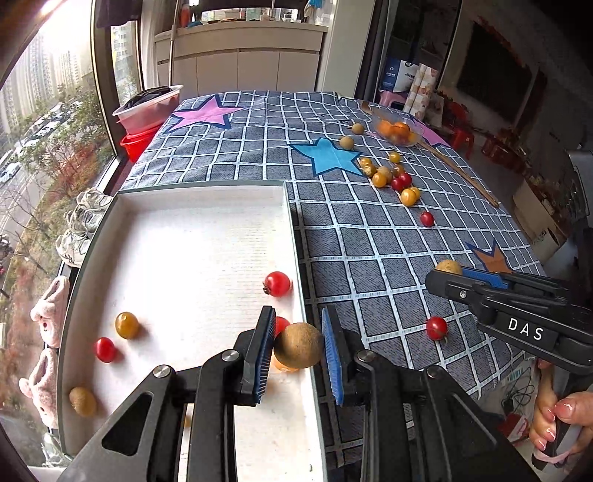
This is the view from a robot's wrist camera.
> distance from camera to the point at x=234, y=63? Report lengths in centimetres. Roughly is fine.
Roughly 112 cm from the viewpoint.
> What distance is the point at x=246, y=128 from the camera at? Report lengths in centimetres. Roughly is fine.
Around 37 cm.
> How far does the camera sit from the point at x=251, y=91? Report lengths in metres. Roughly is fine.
Looks like 0.52 m.
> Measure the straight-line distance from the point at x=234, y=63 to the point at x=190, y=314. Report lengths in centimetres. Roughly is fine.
I get 169 cm.
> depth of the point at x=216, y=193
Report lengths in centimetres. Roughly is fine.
It's about 24 cm away.
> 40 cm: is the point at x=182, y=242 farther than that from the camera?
No
